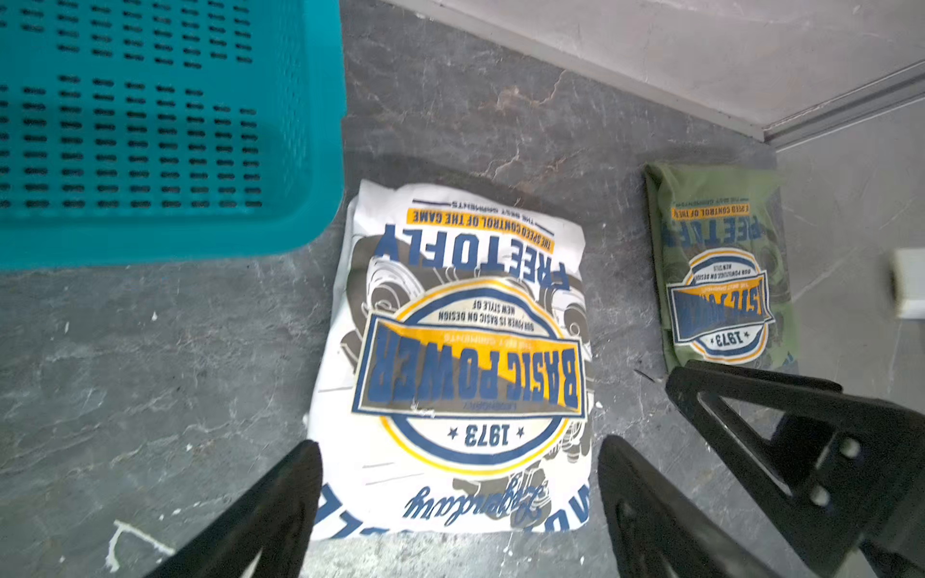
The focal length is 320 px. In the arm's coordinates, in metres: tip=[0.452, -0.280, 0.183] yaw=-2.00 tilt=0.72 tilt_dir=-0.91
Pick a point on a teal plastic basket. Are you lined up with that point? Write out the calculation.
Teal plastic basket: at (171, 109)
Spot straight below the gripper: (383, 391)
Offset right in the picture ~ -0.141 m
Offset up in the picture ~ 0.175 m
Picture right, in the arm's axes = (cos(yaw), sin(yaw)) = (cos(-2.00), sin(-2.00)) = (-0.416, -0.909)
Picture up, in the arm's axes = (-sin(yaw), cos(yaw)) = (0.909, -0.416)
Move = offset right * picture right + offset up * picture up = -0.141 * (-0.416, -0.909) + 0.175 * (0.909, -0.416) = (0.218, 0.055) m
Target = tip + move = (0.452, -0.280) + (0.218, 0.055) = (0.670, -0.225) m
Distance to move = sqrt(0.218**2 + 0.055**2) = 0.225 m
Lined up (within 0.02 m)? 0.225 >= 0.02, so no
